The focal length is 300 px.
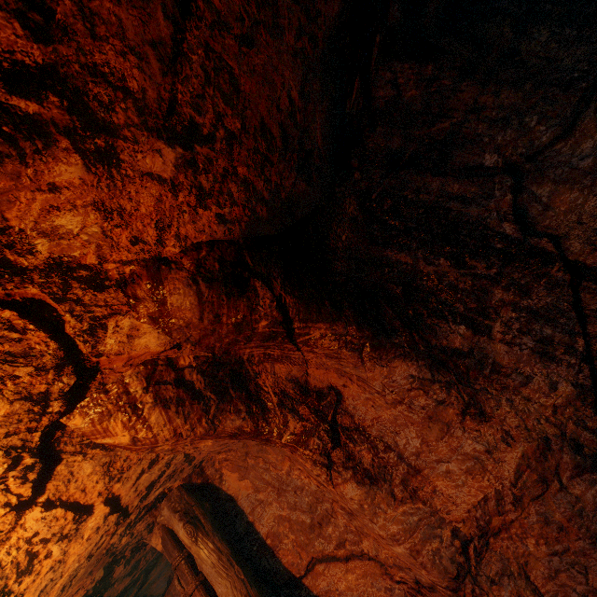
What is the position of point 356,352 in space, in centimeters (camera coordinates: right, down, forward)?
(46, 43, 237)

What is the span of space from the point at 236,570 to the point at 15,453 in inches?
87.0

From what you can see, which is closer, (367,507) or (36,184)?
(36,184)

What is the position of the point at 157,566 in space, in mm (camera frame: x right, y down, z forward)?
(-1841, 3494, 3889)

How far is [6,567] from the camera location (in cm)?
198

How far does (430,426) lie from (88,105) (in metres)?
2.74

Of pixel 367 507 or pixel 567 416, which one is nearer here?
pixel 567 416

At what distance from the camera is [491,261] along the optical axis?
7.52ft

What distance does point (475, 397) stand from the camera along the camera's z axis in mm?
2195

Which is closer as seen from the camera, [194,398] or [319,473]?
[194,398]

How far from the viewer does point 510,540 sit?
2.07m

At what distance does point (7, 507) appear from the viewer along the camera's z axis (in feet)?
6.14

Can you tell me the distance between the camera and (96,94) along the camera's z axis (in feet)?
3.68

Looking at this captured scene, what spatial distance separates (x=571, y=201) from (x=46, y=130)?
2.89 metres

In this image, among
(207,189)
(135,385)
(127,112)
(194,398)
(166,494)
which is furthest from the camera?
(166,494)

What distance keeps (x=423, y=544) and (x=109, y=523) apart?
2623 mm

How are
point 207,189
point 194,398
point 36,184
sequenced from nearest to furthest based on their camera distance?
1. point 36,184
2. point 207,189
3. point 194,398

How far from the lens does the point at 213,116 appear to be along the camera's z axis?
147 cm

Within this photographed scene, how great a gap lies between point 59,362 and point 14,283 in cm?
49

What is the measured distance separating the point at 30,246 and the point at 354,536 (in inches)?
126

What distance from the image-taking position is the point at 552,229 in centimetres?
206

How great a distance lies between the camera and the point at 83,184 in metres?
1.24

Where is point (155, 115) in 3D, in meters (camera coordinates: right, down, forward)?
(-0.63, -0.81, 1.32)
